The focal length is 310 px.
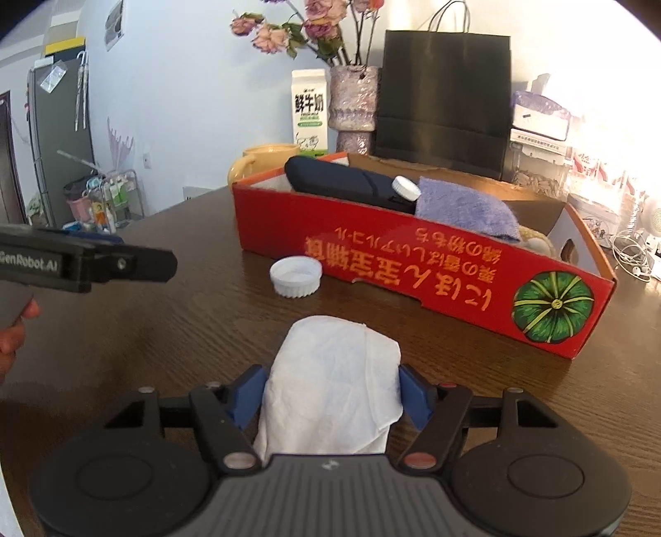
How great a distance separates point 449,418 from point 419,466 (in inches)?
0.93

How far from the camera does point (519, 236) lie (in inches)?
7.87

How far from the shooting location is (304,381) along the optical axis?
0.123 meters

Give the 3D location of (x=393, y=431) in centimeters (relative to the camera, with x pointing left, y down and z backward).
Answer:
(-3.0, 6.5, -13.8)

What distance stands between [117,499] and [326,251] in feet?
0.753

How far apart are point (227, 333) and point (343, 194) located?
0.480 feet

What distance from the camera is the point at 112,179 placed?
4.210 ft

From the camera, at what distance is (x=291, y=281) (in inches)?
9.18

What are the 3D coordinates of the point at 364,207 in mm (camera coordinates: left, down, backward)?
(-23, -63, -208)

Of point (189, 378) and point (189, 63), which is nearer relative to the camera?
point (189, 378)

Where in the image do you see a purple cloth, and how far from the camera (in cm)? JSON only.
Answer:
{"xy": [467, 209], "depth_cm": 25.4}

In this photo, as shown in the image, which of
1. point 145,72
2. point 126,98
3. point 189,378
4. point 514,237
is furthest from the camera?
point 126,98

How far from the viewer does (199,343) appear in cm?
19.7

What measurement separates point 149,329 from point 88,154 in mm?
2732

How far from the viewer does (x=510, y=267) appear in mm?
173

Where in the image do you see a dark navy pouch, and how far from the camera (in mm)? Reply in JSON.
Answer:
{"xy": [339, 182], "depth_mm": 250}

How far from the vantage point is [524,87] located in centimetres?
41.4

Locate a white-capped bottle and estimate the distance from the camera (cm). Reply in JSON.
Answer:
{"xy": [407, 188], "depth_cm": 28.2}

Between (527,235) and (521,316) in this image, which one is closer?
(521,316)

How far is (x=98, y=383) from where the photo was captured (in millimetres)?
160
